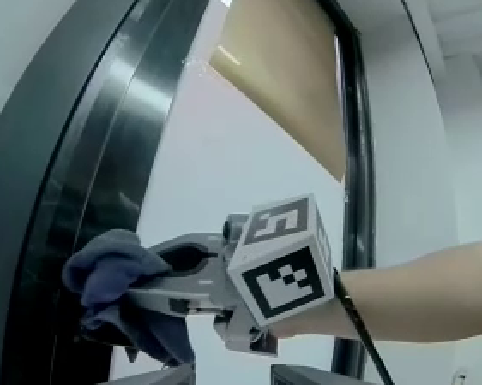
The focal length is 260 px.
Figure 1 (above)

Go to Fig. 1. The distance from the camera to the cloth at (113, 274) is 19.2 centimeters.
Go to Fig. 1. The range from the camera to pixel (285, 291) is 18.0 centimeters.
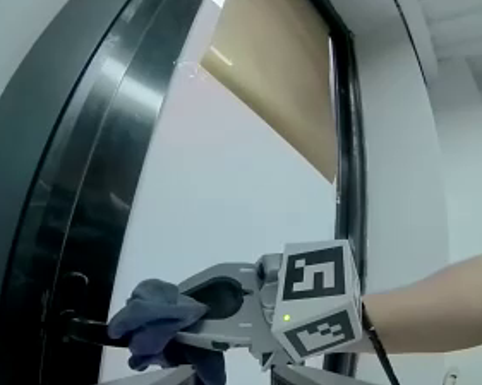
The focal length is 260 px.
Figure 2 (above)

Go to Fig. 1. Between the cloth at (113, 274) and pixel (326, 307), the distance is 19.9 centimeters.
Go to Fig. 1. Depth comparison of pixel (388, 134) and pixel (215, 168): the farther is pixel (388, 134).
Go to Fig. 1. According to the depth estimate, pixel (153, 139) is 36.3 centimeters from the camera.
